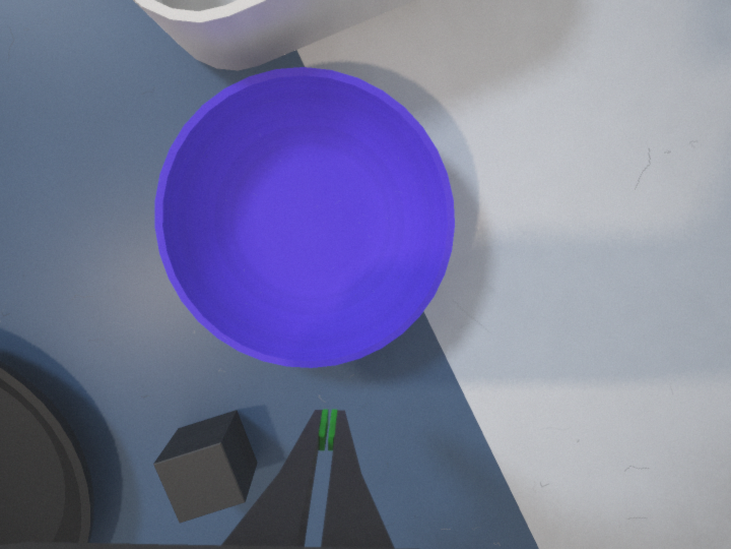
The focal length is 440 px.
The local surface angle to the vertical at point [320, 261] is 90 deg.
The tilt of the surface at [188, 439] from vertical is 0 deg.
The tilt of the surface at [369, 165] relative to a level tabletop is 28 deg.
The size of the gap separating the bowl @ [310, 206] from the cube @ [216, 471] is 4.1 centimetres.
